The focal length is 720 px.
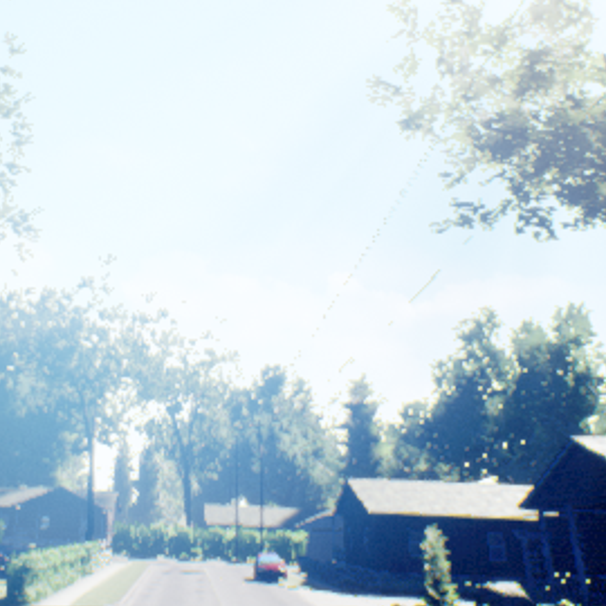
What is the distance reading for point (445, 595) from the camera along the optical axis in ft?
116

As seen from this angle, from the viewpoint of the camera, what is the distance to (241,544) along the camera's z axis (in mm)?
81032

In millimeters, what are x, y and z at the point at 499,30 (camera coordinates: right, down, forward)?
(5174, -7530, 19807)

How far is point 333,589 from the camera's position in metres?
47.7

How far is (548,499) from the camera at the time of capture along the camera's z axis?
33275 mm

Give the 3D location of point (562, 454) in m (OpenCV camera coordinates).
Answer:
(9.24, 5.21, 30.83)

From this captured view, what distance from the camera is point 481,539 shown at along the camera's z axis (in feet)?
172

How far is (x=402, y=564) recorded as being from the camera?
51.1 m

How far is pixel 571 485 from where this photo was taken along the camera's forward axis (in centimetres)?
3143

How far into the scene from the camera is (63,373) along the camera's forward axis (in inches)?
2553

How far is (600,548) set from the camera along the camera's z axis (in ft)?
131
